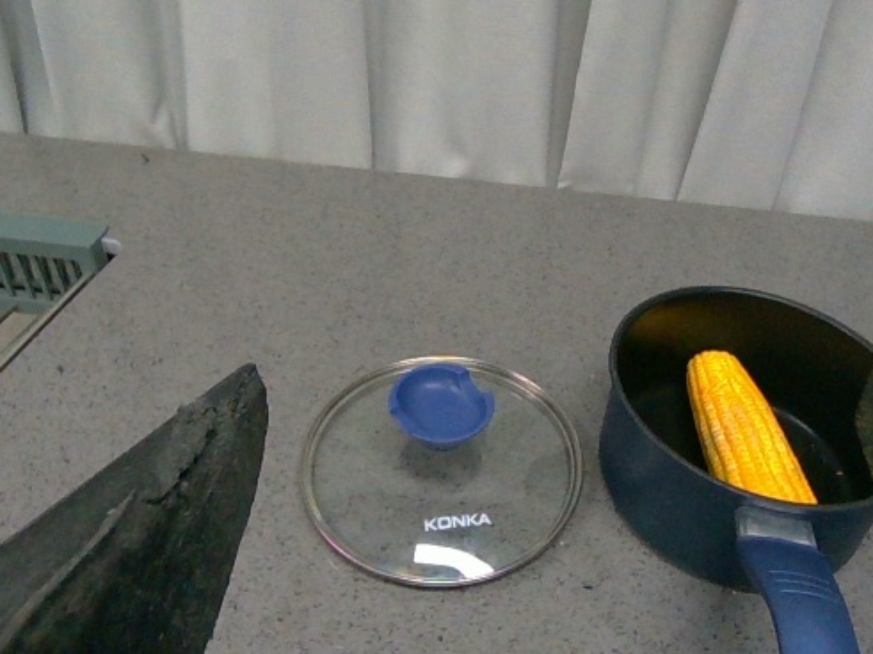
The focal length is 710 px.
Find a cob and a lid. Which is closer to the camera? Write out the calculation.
Cob: pixel (747, 450), depth ≈ 37.7 cm
Lid: pixel (443, 473), depth ≈ 42.1 cm
Compare the depths: 37.7 < 42.1
Closer to the camera: cob
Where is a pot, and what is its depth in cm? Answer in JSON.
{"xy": [738, 539], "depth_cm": 31.7}
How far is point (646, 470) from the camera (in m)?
0.36
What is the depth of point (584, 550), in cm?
38.7
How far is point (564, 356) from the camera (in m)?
0.52
